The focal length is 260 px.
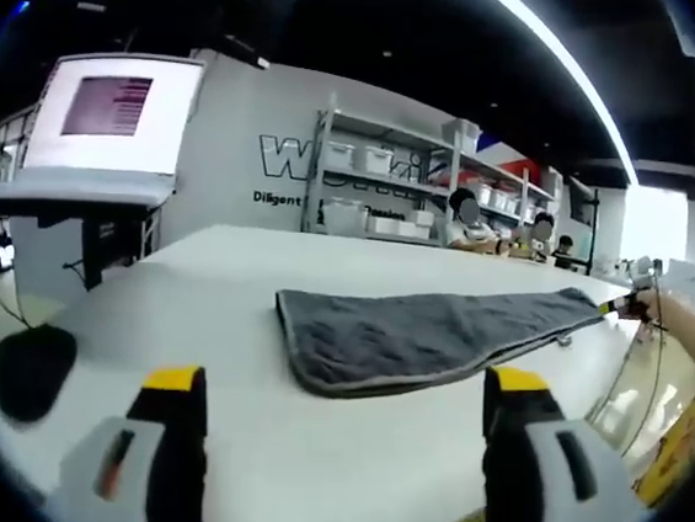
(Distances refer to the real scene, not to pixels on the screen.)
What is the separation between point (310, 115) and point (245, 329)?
2.918 meters

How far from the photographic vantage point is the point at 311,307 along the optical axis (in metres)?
0.266

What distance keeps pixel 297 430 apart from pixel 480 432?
12.1 cm

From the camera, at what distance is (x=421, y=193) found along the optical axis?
10.486ft

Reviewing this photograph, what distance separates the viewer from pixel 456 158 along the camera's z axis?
8.427 ft

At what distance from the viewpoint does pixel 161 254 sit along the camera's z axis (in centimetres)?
45.4

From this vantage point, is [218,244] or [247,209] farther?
[247,209]

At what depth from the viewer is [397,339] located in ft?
0.772

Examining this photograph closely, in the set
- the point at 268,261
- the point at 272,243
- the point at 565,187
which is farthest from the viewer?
the point at 565,187

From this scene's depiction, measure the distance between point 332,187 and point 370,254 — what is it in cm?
218.1

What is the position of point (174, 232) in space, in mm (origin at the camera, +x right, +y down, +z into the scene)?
(-1842, -288, 2282)

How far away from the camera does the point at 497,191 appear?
301.5cm

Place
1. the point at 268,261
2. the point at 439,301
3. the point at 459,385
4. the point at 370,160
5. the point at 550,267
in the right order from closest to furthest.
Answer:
the point at 459,385 → the point at 439,301 → the point at 268,261 → the point at 550,267 → the point at 370,160

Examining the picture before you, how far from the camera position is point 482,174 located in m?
3.375

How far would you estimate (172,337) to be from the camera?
0.626 ft

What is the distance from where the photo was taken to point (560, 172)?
408.8 centimetres

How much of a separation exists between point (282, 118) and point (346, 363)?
290.6cm

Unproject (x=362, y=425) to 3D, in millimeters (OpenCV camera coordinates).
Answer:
(9, 105, 141)

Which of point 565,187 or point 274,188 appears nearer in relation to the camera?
point 274,188

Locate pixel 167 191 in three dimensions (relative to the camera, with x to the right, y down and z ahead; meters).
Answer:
(-0.255, -0.095, 0.291)

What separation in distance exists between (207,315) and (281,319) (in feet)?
0.277

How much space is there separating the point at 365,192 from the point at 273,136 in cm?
126.6

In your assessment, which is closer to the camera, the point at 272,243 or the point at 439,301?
the point at 439,301
